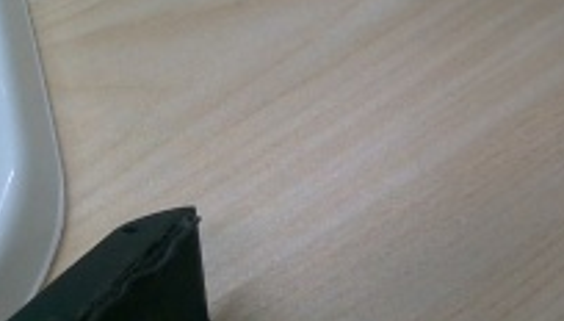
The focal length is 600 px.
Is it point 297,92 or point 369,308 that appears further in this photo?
point 297,92

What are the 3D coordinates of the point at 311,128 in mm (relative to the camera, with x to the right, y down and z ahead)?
(7, -7, 128)

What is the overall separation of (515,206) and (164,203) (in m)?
0.069

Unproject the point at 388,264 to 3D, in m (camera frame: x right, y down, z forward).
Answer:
(0.020, 0.019, 0.110)

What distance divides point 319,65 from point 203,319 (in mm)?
63

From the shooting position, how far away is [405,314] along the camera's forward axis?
0.342ft

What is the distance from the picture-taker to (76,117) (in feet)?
0.456

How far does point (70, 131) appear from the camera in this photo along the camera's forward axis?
0.451 feet

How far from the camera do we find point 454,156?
0.119 meters

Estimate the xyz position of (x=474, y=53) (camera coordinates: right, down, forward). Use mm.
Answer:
(43, -24, 132)

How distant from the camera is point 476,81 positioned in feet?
0.420

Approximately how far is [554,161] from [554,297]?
0.029 meters

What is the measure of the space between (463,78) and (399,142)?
22mm

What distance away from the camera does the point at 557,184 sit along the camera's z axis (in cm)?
11.2

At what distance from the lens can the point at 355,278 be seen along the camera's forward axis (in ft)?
0.359

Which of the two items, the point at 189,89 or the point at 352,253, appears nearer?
the point at 352,253

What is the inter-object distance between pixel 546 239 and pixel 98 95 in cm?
9.9

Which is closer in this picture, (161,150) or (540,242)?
(540,242)

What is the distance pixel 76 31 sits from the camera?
15.2 cm

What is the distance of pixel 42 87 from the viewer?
143mm

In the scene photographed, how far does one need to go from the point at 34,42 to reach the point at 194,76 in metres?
0.039
